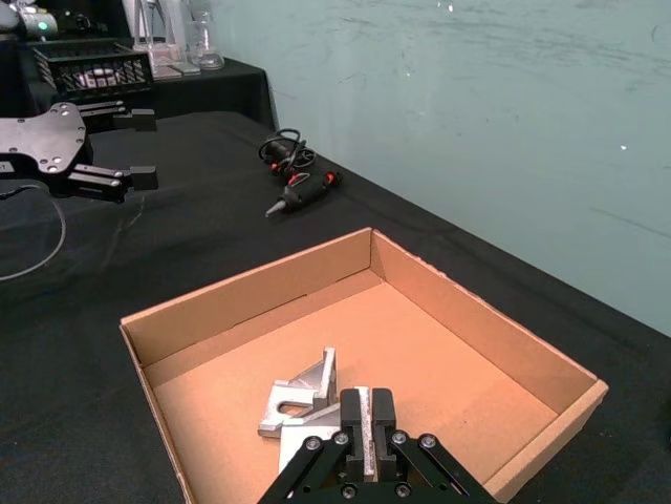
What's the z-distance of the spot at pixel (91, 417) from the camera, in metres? 0.244 m
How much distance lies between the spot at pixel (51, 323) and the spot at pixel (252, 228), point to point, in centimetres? 19.6 cm
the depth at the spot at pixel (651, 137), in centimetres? 50.0 cm
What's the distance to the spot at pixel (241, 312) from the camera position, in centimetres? 30.7 cm
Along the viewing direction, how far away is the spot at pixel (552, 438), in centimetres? 19.3 cm
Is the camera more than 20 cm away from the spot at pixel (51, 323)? Yes
